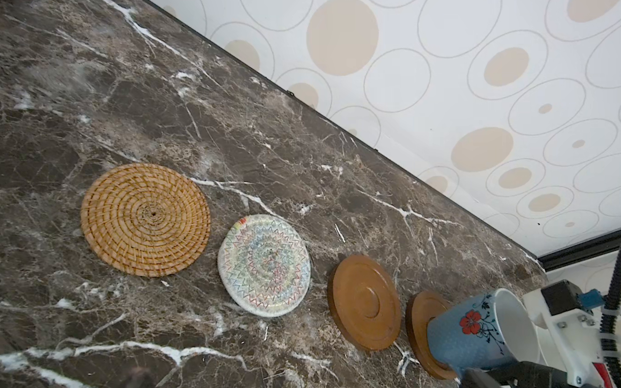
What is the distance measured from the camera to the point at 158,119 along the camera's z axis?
1.114 ft

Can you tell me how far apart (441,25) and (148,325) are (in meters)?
0.49

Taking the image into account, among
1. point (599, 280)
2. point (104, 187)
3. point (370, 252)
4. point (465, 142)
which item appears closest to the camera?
point (104, 187)

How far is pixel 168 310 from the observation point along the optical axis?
254mm

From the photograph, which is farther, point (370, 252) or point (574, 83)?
point (574, 83)

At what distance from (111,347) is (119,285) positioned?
0.145 ft

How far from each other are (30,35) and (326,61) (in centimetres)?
35.5

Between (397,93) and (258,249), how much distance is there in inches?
14.00

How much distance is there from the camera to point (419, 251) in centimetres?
49.7

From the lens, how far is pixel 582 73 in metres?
0.48

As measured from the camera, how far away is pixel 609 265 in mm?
710

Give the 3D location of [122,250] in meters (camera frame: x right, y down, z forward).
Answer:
(-0.157, 0.045, 0.253)

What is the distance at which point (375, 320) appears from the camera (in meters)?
0.36

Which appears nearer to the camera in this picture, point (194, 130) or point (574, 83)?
point (194, 130)

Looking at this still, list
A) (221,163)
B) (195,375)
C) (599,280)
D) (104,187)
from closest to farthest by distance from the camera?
(195,375), (104,187), (221,163), (599,280)

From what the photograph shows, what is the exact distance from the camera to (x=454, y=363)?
0.37 m

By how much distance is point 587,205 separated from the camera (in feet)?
2.19

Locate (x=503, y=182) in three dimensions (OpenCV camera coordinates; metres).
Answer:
(0.400, -0.020, 0.646)

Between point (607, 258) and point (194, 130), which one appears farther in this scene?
point (607, 258)

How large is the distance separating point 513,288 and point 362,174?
1.332 ft

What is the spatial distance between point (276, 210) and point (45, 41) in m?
0.28

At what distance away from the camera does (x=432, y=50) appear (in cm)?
47.5

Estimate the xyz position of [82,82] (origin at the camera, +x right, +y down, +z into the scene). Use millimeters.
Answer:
(-226, -102, 310)
